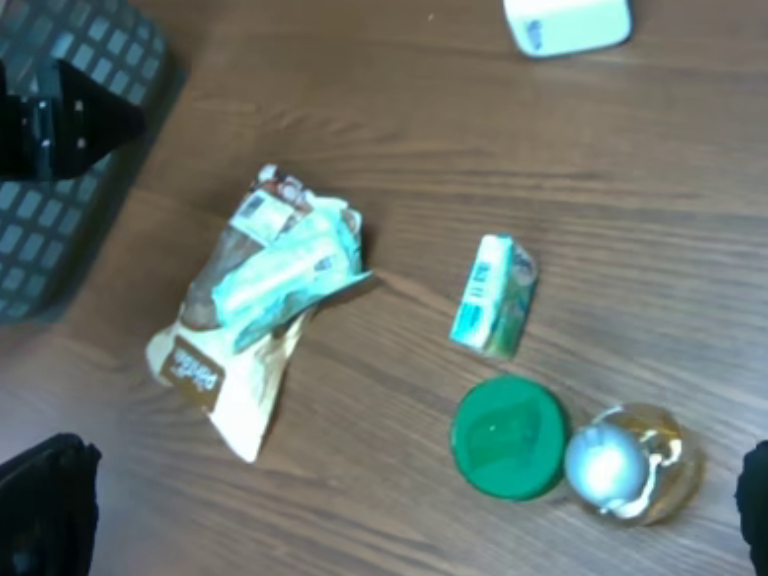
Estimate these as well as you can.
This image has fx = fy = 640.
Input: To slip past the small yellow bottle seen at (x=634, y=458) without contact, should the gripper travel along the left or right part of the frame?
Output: left
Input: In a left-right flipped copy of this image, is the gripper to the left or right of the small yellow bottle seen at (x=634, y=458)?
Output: right
